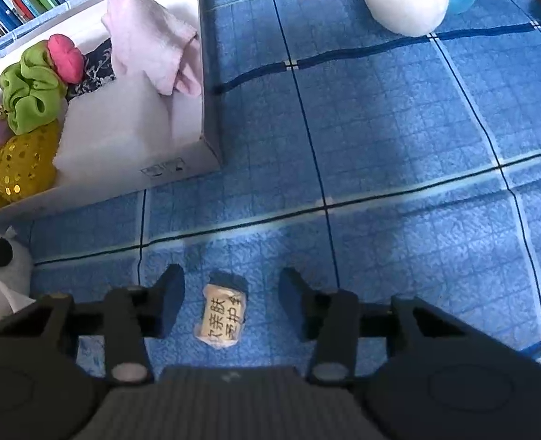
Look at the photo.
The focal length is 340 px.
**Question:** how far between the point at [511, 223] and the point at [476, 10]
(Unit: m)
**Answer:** Straight line: 0.177 meters.

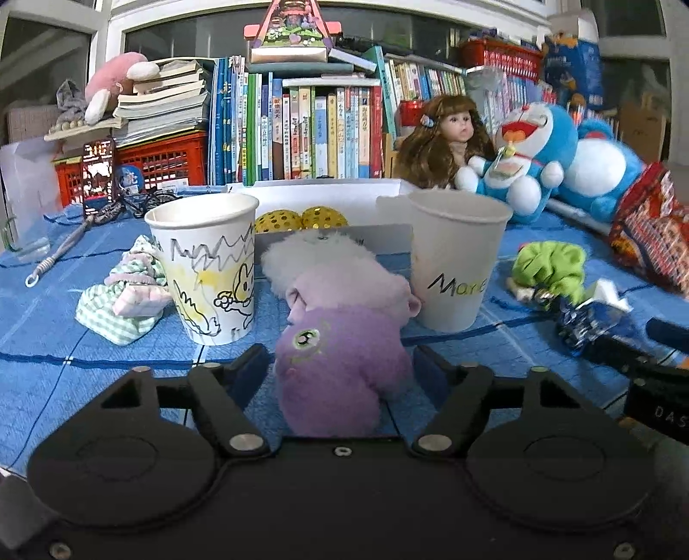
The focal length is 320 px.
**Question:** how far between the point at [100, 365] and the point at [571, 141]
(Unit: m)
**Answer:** Straight line: 0.651 meters.

